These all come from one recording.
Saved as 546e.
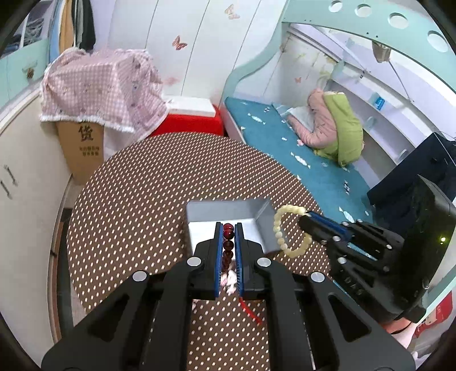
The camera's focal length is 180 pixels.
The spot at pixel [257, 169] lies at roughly 455 mm from the camera.
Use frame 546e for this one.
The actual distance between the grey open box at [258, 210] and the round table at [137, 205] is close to 223 mm.
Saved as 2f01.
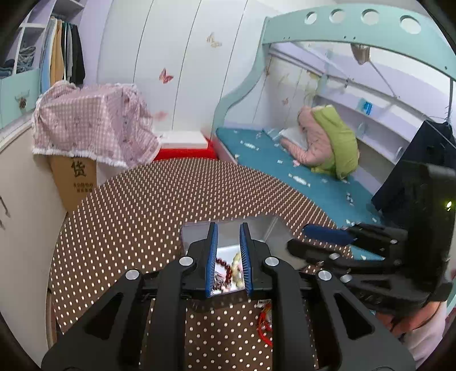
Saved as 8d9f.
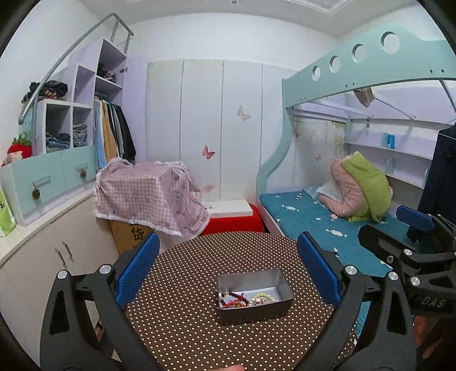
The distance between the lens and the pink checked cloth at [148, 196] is 965 mm.
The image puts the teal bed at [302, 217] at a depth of 1295 mm.
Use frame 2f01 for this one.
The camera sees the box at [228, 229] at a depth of 230 mm.
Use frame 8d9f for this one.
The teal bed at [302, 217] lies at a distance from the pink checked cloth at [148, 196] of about 1132 mm.
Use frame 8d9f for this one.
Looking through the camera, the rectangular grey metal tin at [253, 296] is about 335 mm away.
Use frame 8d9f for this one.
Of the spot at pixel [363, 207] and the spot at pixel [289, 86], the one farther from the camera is the spot at pixel [289, 86].
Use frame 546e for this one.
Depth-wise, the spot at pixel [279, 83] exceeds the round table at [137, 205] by 1219 mm.
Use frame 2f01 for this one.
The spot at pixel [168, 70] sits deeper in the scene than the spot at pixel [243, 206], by 805 mm.
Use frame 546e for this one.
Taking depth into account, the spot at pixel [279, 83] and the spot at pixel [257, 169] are 1506 mm apart.
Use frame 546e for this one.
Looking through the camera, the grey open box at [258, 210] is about 314 mm away.
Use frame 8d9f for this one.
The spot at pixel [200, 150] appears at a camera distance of 1642 mm.
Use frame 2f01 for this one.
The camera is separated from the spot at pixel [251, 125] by 1702 mm.
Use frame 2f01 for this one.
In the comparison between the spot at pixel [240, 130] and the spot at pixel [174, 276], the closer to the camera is the spot at pixel [174, 276].
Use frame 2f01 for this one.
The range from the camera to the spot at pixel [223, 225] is 221 mm.
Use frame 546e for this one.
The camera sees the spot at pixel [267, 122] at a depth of 1392 mm.
